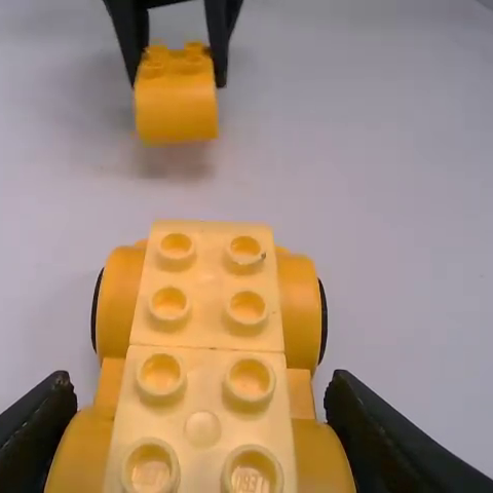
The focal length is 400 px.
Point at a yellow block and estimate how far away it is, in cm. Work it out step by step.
Location: (174, 84)
Edges: (135, 96), (215, 90)
Size in pixels = √((215 - 135)² + (96 - 90)²) = 80 px
Actual size ≈ 3.1 cm
Depth = focal length · actual size / size in pixels = 400 · 3.1 / 80 = 15.5 cm
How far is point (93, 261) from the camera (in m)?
0.147
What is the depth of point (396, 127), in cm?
21.2
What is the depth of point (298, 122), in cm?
21.4
